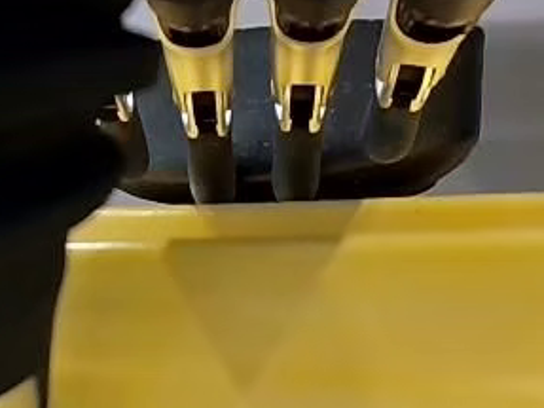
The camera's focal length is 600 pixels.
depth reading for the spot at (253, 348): 9 centimetres
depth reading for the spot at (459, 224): 8 centimetres
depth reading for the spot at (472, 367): 8 centimetres
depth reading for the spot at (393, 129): 15 centimetres
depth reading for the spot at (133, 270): 9 centimetres
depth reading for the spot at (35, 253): 6 centimetres
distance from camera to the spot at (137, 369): 9 centimetres
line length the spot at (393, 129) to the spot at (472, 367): 8 centimetres
